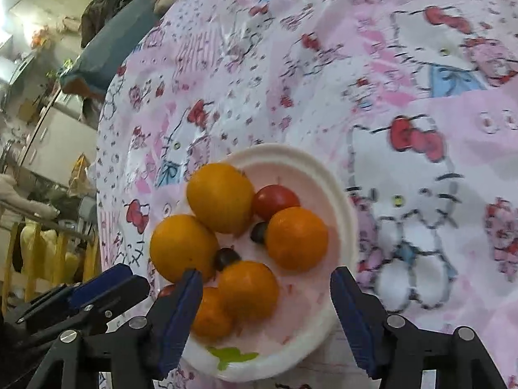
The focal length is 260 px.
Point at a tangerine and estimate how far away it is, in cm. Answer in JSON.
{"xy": [297, 235], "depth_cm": 15.9}
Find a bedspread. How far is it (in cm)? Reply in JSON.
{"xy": [437, 67], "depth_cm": 15.2}
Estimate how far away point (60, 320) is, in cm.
13.8
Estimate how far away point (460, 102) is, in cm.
13.4
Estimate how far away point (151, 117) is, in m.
0.389
